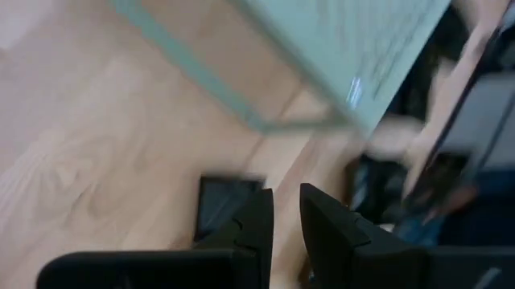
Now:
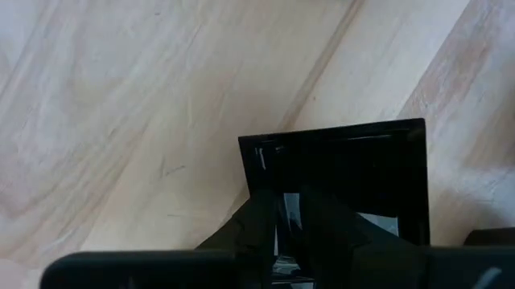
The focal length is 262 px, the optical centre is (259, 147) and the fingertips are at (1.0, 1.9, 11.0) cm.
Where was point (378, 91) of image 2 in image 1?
[271, 172]
